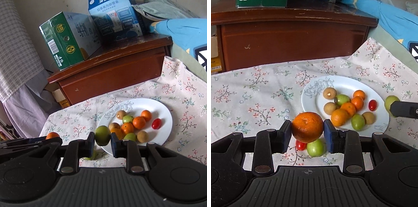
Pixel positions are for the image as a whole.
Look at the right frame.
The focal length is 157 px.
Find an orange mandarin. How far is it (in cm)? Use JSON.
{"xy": [307, 126], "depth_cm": 14.2}
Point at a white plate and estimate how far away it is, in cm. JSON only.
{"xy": [350, 82], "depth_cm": 40.9}
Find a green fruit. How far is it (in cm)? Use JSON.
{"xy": [316, 147], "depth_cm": 23.3}
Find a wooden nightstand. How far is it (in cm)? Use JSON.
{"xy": [291, 39], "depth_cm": 39.6}
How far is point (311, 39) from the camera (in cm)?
42.0
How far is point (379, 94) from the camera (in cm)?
40.4
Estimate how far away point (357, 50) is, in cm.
49.1
